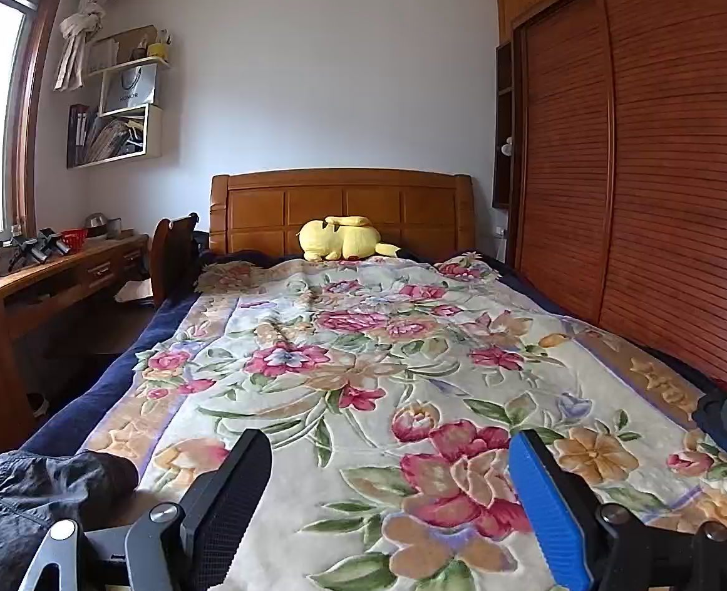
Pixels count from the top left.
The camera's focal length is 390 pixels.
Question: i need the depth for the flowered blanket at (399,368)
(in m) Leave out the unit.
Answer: 0.84

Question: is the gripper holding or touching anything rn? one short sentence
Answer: The gripper isn't holding anything; its jaws are open and empty.

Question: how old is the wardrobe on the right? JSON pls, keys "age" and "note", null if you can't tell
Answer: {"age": null, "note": "can't tell the wardrobe's age from a photo"}

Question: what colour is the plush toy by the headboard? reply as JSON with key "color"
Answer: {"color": "yellow"}

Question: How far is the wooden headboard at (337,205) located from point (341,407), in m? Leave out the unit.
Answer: 1.37

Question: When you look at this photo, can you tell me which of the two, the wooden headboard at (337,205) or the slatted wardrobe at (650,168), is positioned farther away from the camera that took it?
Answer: wooden headboard

